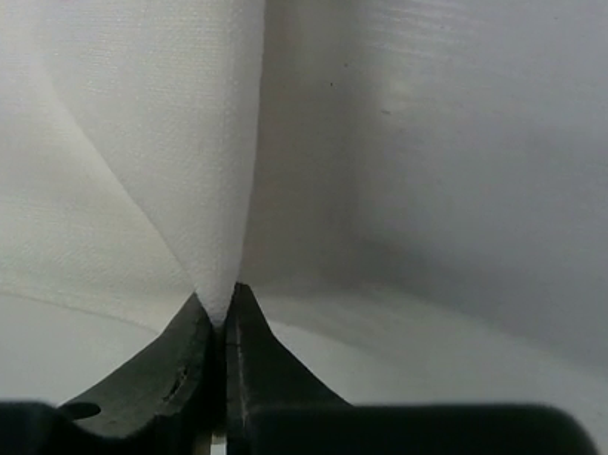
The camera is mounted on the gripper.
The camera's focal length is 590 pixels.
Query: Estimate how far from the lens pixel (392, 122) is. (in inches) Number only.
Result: 5
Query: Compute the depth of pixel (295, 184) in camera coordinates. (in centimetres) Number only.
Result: 16
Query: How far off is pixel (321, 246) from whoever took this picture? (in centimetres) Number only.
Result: 16
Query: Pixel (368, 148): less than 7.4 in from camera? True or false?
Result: true
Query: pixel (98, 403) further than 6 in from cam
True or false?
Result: false
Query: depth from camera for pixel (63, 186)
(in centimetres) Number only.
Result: 18
